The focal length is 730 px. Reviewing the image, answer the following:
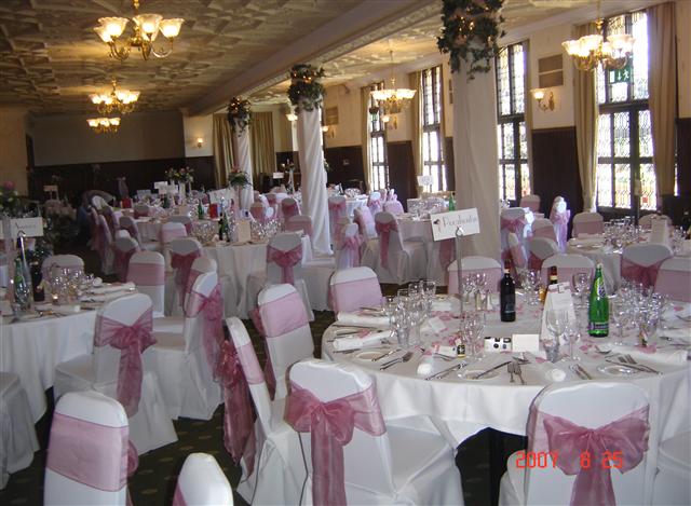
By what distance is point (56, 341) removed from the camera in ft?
16.0

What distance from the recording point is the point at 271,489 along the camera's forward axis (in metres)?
3.65

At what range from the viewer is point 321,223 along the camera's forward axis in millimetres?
11867

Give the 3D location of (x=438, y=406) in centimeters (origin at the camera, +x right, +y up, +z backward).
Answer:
(41, -67, -318)

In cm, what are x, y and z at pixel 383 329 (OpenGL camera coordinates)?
(21, -42, -398)

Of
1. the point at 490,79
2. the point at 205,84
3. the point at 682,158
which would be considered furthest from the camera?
the point at 205,84

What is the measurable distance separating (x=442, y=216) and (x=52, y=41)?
8.73m

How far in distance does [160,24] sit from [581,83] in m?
7.15

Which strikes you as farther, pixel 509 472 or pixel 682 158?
pixel 682 158

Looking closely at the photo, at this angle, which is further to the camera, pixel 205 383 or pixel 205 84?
pixel 205 84

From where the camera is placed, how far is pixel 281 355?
4.37 metres

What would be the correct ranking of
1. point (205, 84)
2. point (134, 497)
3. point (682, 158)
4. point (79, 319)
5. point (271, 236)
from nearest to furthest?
point (134, 497), point (79, 319), point (271, 236), point (682, 158), point (205, 84)

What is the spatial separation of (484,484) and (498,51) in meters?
4.42

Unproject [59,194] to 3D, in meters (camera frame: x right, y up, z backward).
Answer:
(-9.92, 2.03, -25.20)

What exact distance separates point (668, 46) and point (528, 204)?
3348 millimetres

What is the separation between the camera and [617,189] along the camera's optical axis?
457 inches

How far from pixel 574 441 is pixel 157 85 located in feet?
54.4

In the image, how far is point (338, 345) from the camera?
369 cm

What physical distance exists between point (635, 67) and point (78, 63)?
937 cm

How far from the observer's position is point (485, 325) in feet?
12.9

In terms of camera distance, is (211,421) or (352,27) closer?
(211,421)

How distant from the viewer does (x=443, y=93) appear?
15828 millimetres

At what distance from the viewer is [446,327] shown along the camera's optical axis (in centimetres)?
402
